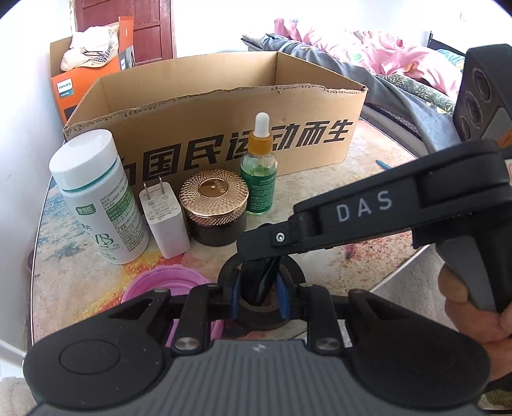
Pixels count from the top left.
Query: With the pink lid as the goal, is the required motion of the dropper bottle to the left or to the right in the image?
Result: left
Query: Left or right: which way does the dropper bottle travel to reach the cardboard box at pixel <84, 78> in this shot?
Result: left
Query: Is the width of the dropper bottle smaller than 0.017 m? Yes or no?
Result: no
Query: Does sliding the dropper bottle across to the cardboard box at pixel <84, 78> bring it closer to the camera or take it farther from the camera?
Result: farther
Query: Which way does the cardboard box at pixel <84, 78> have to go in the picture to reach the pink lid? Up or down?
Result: down
